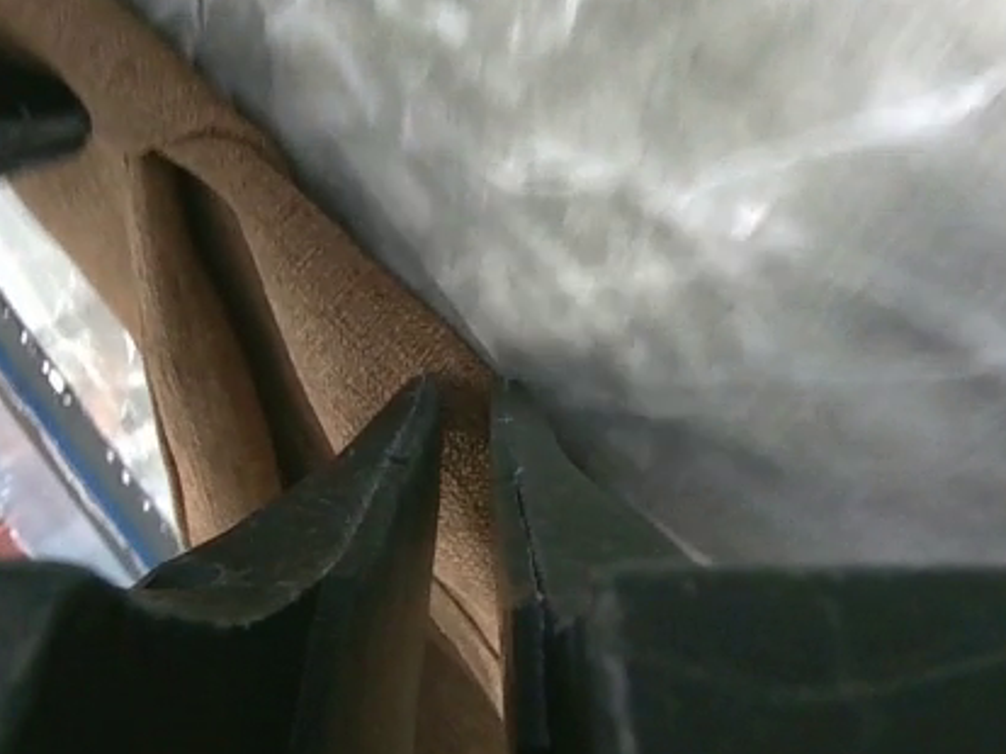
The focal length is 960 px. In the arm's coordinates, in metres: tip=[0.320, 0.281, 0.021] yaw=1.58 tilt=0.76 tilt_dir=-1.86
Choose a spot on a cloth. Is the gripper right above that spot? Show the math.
Cloth: at (275, 336)
Going straight down, the gripper lands at: (495, 378)
Offset right in the picture ≈ -0.044 m
Offset up in the picture ≈ -0.011 m, after correcting for the viewing angle (in raw pixels, the point is above the landing spot)
Picture right, in the arm's axes = (cos(yaw), sin(yaw)) = (cos(1.58), sin(1.58)) = (-0.009, 1.000)
Picture up, in the arm's axes = (-sin(yaw), cos(yaw)) = (-1.000, -0.009)
Move = offset right × picture right + offset up × picture up = -0.044 × (-0.009, 1.000) + (-0.011) × (-1.000, -0.009) = (0.011, -0.044) m
Goal = tip + move = (0.320, 0.281) + (0.011, -0.044) = (0.331, 0.237) m
Distance to move = √(0.011² + (-0.044)²) = 0.045 m
Lined up (within 0.02 m)? 0.045 ≥ 0.02, so no
